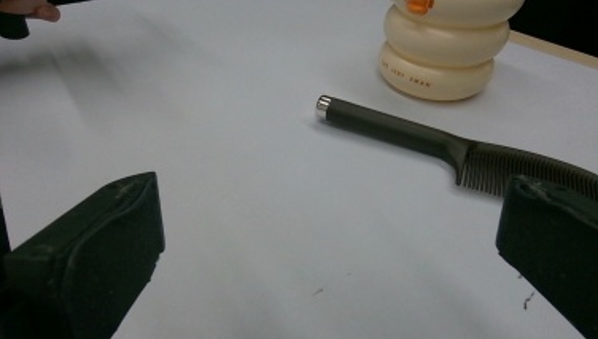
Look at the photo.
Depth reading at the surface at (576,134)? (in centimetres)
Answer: Its depth is about 27.2 centimeters.
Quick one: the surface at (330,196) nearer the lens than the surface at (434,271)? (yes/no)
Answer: no
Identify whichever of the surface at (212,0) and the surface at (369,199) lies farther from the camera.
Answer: It's the surface at (212,0).
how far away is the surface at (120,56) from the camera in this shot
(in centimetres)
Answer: The depth is 36.4 centimeters.
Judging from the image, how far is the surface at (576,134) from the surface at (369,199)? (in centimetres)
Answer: About 18.8 centimeters, straight-line.
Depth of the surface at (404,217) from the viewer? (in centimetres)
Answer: 21.2 centimeters.
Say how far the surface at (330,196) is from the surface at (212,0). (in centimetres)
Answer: 40.0 centimeters or so.
